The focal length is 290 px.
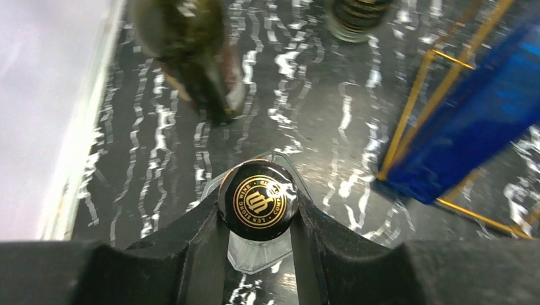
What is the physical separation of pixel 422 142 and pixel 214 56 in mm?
224

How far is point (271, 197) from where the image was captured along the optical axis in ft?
0.37

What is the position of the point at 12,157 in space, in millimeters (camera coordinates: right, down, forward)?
(-317, 6, 340)

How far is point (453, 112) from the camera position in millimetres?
266

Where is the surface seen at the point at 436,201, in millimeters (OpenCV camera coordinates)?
(216, 64, 369)

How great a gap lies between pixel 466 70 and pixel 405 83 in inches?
3.49

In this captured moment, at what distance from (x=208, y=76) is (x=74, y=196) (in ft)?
0.90

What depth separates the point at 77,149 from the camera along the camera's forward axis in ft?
1.28

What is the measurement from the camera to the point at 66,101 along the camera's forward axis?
0.40 meters

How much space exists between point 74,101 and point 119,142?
9.6 cm

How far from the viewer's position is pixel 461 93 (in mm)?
267

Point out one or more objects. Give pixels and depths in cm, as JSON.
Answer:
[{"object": "wine bottle", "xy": [258, 200], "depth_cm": 11.1}]

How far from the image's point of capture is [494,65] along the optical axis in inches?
9.46

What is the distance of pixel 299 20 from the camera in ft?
1.39

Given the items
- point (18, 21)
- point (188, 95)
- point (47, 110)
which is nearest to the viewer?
point (188, 95)

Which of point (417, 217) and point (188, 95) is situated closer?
point (188, 95)

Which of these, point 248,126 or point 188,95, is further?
point 248,126

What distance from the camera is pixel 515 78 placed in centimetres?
23.2
